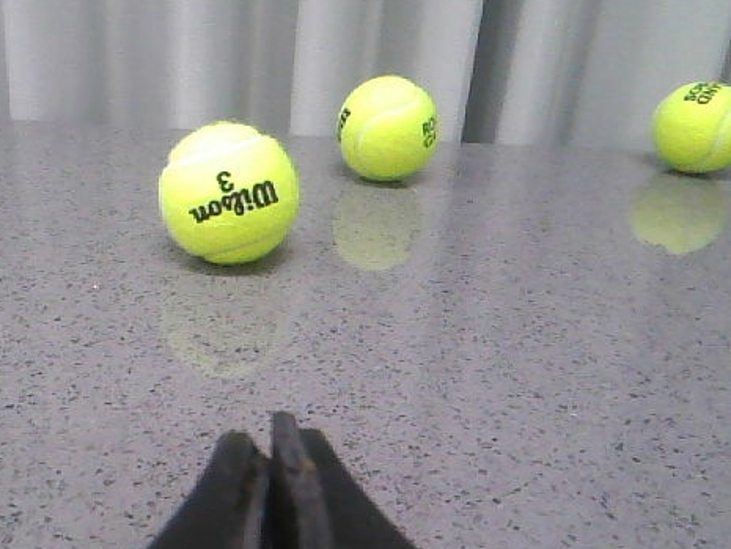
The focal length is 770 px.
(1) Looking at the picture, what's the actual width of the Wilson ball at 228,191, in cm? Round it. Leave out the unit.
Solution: 7
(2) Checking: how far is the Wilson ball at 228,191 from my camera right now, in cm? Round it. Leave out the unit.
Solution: 36
